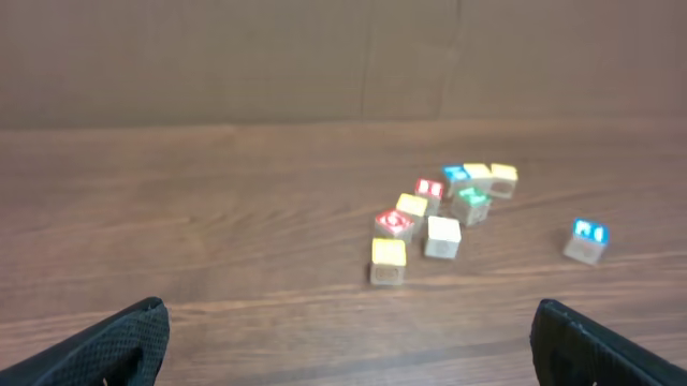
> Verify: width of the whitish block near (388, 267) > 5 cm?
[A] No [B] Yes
[A]
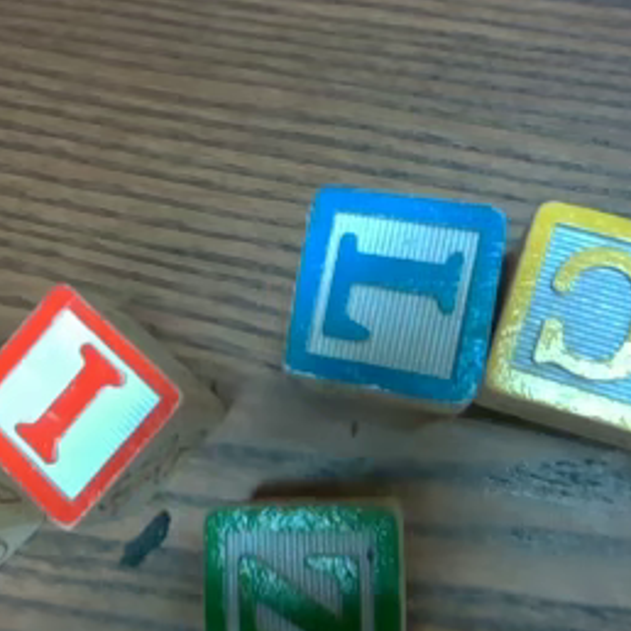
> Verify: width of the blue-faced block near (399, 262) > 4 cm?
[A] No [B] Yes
[A]
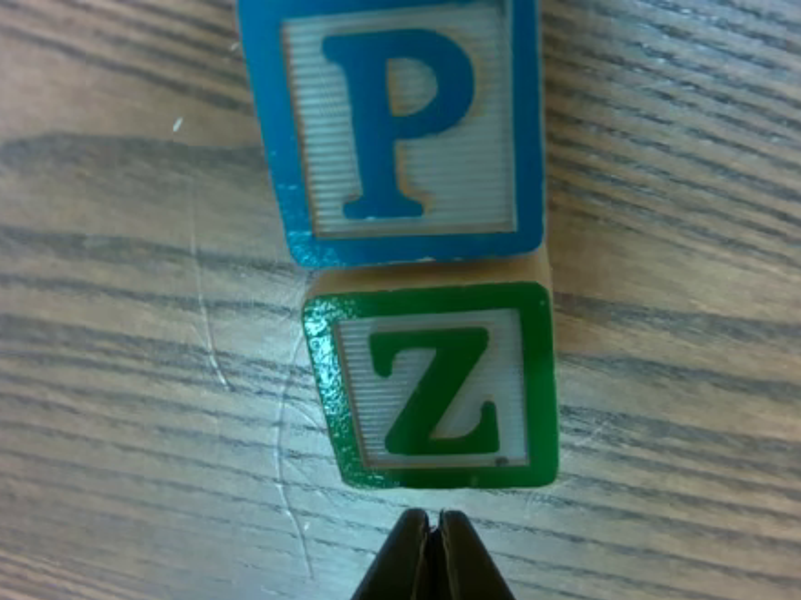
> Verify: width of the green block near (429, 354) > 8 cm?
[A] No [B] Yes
[A]
